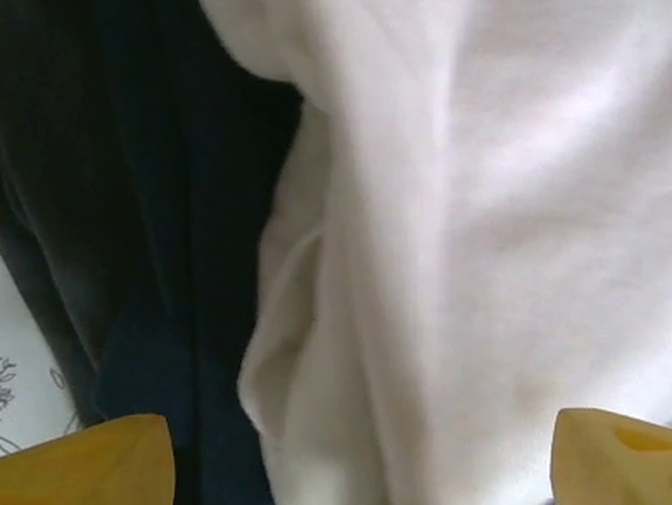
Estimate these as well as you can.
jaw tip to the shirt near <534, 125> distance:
8 centimetres
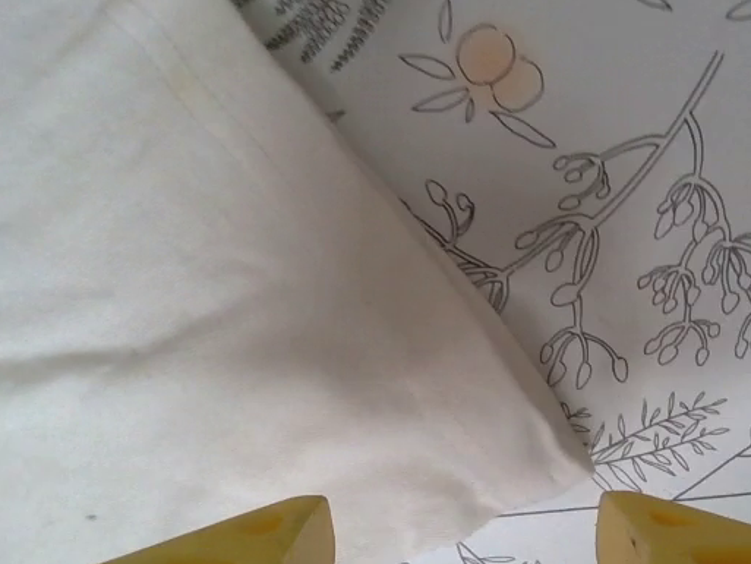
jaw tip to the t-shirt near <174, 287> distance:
8 centimetres
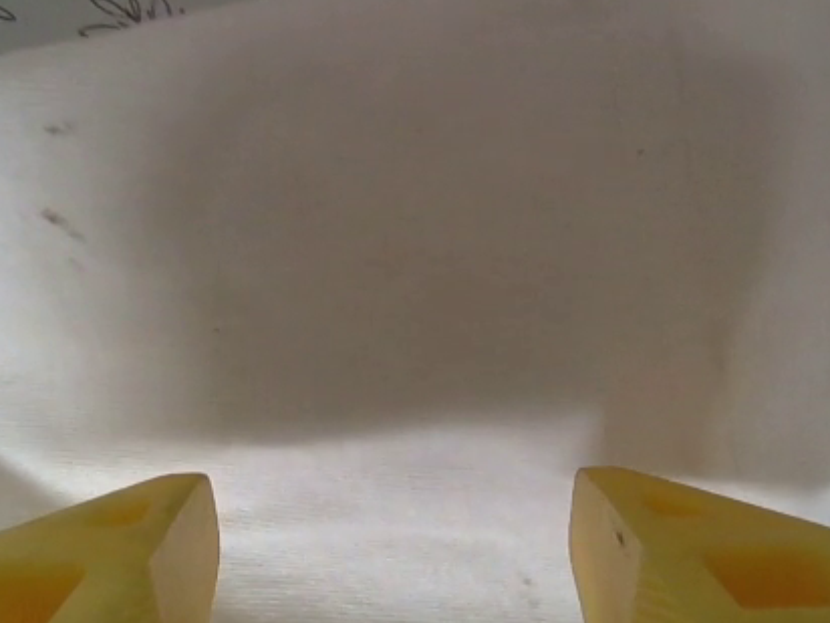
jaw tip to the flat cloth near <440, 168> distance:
4 centimetres
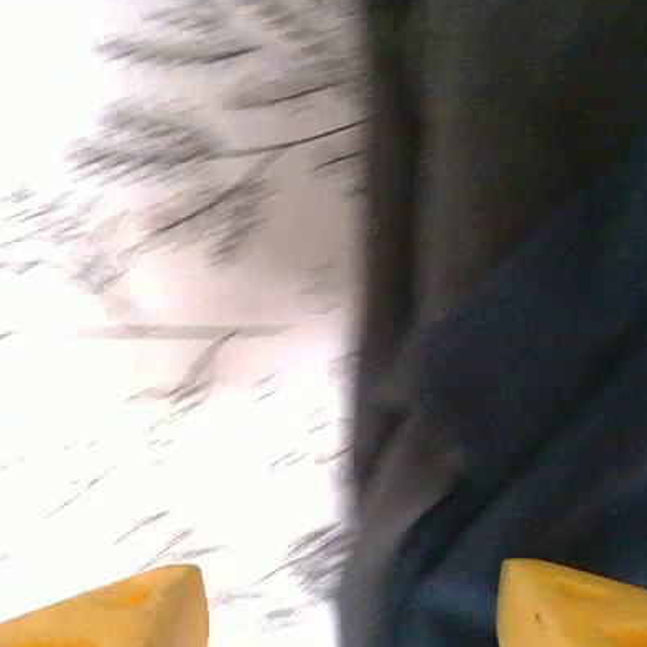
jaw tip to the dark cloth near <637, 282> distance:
6 centimetres
